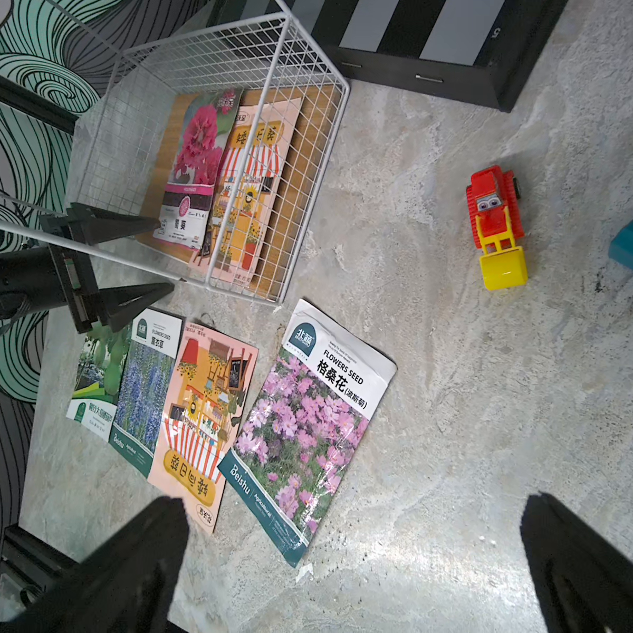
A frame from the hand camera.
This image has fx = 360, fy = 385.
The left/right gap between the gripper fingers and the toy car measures 9.2 centimeters to the right.
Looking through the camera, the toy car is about 21.8 centimeters away.
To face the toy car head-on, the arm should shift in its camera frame up.
